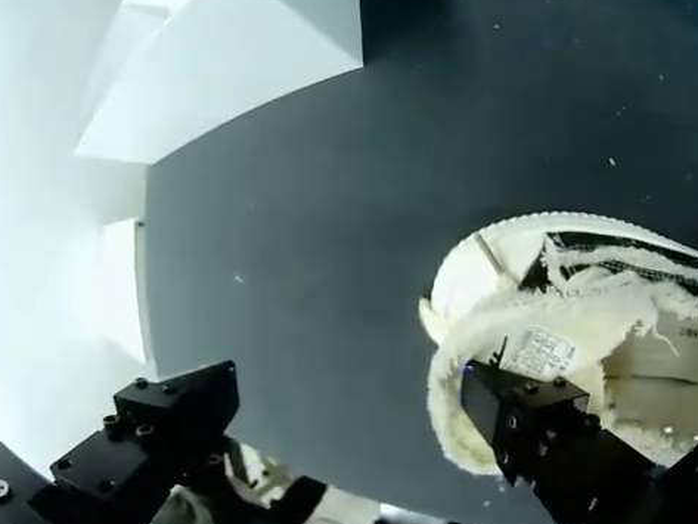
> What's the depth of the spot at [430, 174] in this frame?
Looks like 195 mm.
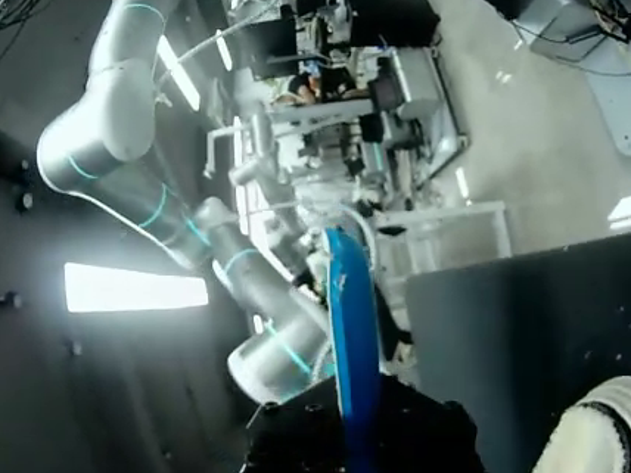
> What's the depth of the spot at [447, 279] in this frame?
Looks like 410 mm.
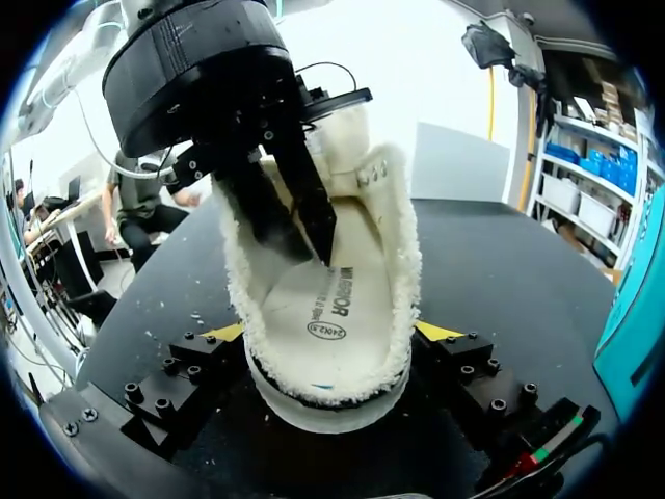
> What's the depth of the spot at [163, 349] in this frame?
Looks like 96 mm.
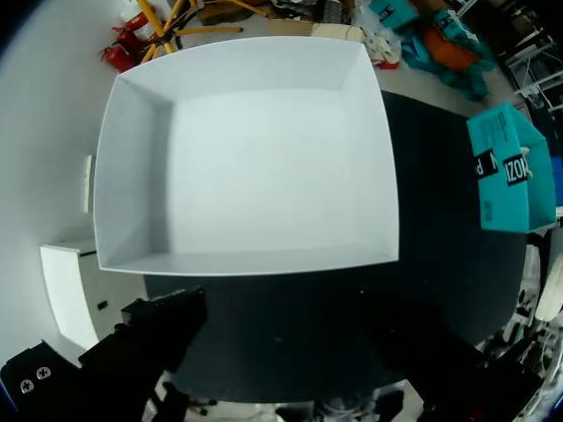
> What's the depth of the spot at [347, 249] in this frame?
Looks like 298 mm.
